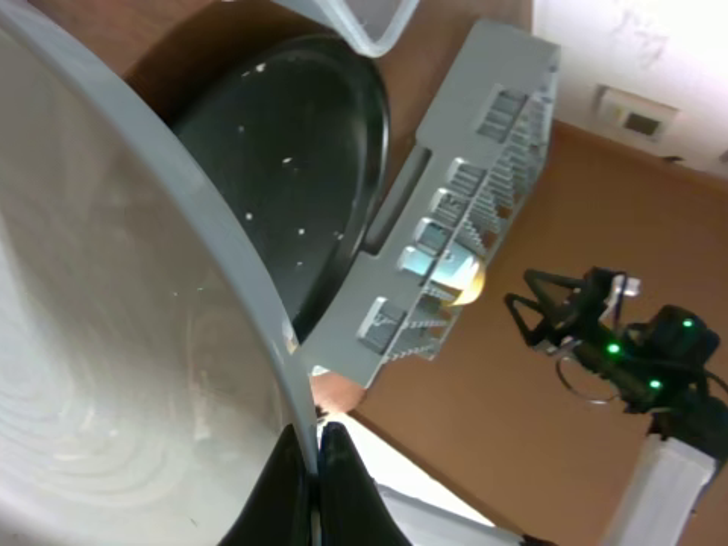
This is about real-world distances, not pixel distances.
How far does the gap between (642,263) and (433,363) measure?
466mm

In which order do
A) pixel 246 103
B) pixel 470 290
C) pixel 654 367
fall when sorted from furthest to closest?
pixel 470 290 > pixel 654 367 > pixel 246 103

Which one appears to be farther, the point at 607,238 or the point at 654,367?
the point at 607,238

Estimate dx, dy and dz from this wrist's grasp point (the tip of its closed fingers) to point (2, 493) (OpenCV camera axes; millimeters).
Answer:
(-111, 40, 58)

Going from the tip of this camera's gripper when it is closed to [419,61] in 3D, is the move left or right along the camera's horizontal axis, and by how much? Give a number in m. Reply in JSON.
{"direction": "right", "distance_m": 0.066}

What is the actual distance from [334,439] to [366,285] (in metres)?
0.525

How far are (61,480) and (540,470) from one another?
3.541ft

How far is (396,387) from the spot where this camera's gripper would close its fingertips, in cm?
107.6

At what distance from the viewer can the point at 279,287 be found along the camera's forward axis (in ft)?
1.604

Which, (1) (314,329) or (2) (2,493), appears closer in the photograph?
(2) (2,493)

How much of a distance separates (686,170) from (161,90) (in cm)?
107.5

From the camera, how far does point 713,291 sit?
0.993 m

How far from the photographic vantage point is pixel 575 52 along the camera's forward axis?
33.28 inches

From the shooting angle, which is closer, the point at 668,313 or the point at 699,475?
the point at 699,475

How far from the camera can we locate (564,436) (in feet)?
3.449

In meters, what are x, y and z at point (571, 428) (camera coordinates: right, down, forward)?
(0.423, 0.320, 1.050)

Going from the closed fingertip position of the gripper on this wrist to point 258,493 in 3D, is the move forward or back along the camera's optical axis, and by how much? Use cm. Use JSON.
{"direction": "back", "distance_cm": 2.9}

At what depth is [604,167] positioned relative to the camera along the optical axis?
1.057 metres

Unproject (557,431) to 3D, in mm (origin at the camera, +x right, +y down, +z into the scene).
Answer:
(398, 329, 1055)

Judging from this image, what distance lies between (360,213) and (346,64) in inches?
7.75

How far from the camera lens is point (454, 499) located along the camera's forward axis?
3.583 ft

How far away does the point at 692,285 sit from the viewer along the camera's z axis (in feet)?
3.285

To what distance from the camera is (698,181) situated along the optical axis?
1.018 meters

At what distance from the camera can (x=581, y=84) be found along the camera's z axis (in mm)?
925

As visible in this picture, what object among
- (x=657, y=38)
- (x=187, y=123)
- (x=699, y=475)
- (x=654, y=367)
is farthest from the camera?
(x=657, y=38)

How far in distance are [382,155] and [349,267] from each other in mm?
140

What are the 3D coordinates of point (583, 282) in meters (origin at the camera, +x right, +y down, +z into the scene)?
(0.279, 0.013, 0.656)
